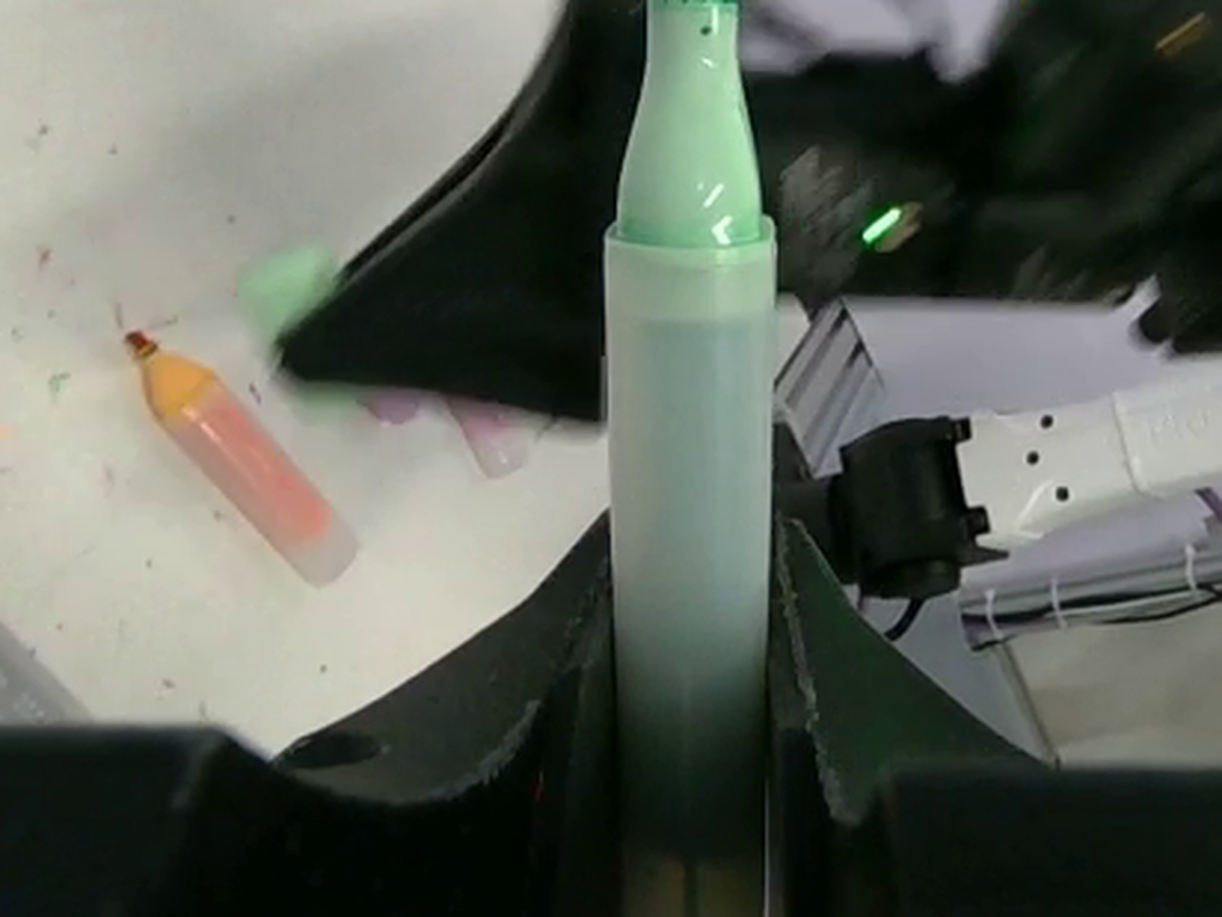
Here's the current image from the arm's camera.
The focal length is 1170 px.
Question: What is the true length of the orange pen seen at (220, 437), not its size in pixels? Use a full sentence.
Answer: Tip to tip, the orange pen seen at (220, 437) measures about 10.7 cm.

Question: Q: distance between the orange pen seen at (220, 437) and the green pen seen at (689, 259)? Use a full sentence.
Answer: The orange pen seen at (220, 437) and the green pen seen at (689, 259) are 32.3 cm apart.

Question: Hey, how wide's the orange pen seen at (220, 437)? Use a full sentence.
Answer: To grasp the orange pen seen at (220, 437), the gripper must open about 2.3 cm.

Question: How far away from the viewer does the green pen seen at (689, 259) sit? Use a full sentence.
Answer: The estimated depth of the green pen seen at (689, 259) from the camera is 9.3 cm.

